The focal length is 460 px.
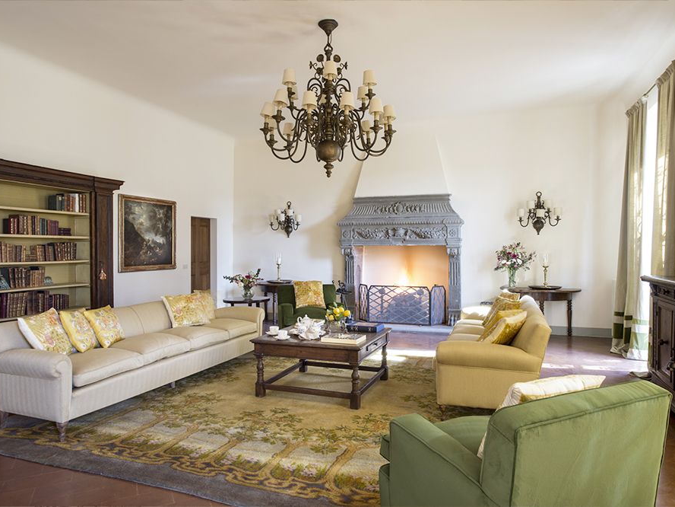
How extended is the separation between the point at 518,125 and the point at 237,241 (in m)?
5.50

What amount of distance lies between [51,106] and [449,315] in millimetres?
6225

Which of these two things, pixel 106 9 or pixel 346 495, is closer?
pixel 346 495

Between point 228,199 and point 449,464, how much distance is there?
7.95 m

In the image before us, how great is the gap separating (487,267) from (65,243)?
19.8ft

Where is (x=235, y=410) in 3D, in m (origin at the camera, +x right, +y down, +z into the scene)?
(-0.85, 1.30, 3.84)

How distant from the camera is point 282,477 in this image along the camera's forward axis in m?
2.71

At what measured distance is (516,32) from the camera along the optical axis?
14.8 feet

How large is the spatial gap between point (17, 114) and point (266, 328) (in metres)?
4.42

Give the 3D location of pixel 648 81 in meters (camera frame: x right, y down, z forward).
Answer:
(3.69, -2.04, 5.37)

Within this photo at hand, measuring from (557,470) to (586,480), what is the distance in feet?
0.61

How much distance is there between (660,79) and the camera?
465cm

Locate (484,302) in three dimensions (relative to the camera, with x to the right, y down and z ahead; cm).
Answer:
(235, 78, 731)

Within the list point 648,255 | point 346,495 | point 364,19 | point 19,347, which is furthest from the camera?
point 648,255

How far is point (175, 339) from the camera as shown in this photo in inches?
176

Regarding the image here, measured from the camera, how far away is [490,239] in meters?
7.44

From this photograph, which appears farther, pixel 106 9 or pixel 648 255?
pixel 648 255

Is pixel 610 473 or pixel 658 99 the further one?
pixel 658 99

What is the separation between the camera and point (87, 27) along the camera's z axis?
177 inches

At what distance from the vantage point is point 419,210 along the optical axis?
24.9 ft

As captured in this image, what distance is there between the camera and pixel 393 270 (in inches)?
325

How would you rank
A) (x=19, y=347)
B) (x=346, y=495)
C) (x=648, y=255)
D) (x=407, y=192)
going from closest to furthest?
(x=346, y=495) → (x=19, y=347) → (x=648, y=255) → (x=407, y=192)

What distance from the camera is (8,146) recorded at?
506 centimetres
